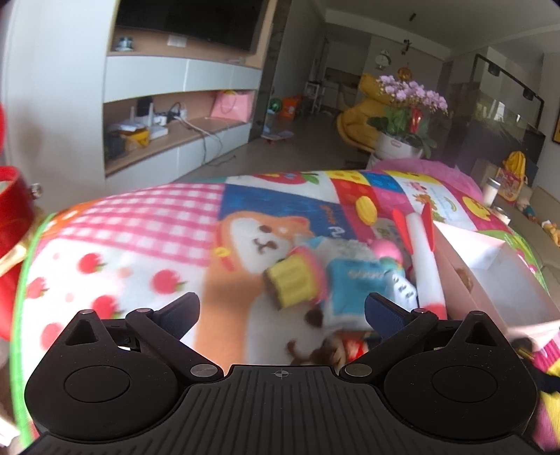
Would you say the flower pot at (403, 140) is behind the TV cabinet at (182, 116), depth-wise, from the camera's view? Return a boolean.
false

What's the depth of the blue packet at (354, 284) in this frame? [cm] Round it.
22 cm

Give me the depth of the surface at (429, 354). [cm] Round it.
6 cm

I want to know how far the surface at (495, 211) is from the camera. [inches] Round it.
29 in

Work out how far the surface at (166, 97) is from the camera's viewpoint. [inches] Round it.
58 in

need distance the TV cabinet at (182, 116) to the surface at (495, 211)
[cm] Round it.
195 cm

